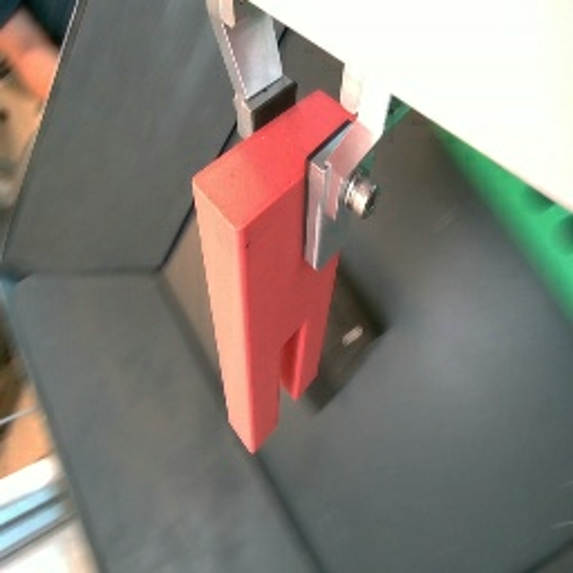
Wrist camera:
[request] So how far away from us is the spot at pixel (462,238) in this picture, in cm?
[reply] 34.6
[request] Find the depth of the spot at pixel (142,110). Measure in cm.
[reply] 46.0
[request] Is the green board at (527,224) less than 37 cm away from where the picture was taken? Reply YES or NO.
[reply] YES
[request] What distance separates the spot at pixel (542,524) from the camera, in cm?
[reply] 31.8
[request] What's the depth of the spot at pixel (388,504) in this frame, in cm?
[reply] 38.8
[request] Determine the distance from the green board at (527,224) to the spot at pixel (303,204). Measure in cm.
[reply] 24.6
